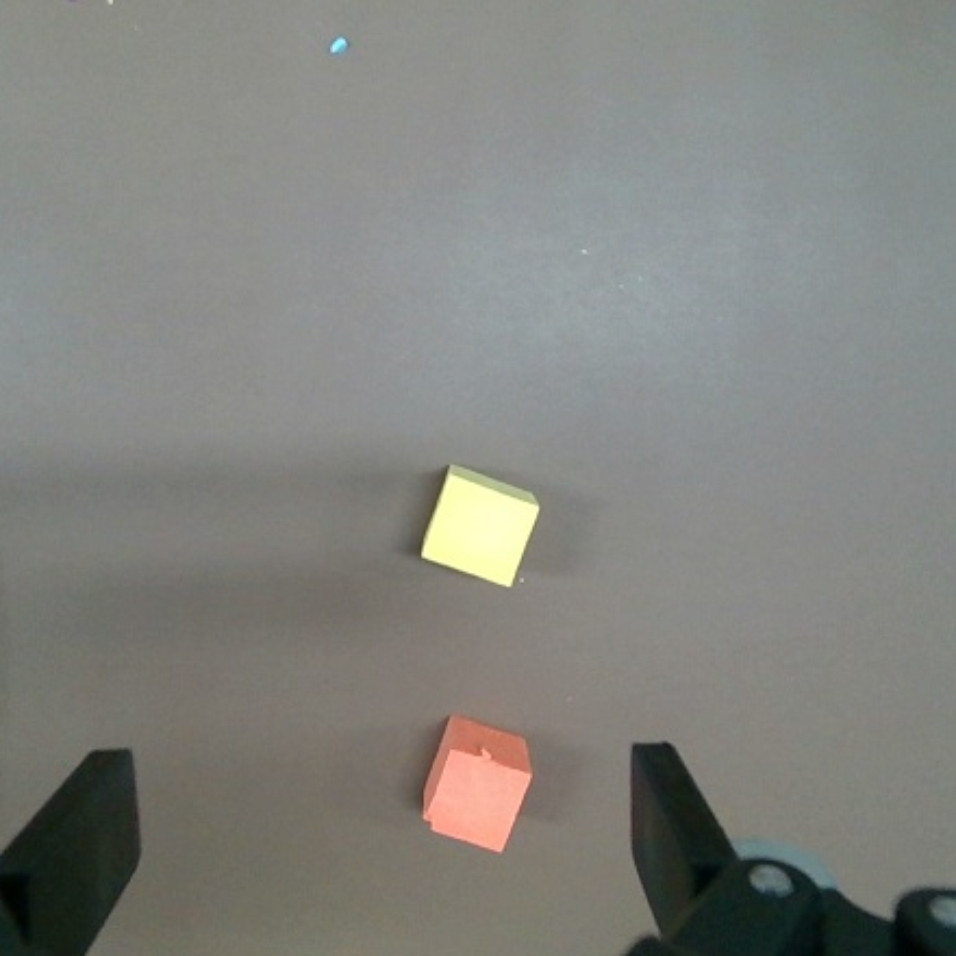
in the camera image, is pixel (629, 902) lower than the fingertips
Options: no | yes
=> yes
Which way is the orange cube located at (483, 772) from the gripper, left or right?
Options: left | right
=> right
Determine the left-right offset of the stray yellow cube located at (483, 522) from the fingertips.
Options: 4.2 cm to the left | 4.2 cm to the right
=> 4.2 cm to the right
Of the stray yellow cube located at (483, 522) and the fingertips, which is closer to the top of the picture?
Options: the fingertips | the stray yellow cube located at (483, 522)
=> the stray yellow cube located at (483, 522)
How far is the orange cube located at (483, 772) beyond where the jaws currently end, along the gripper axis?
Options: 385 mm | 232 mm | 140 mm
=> 385 mm
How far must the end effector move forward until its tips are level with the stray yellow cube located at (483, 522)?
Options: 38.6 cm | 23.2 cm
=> 38.6 cm
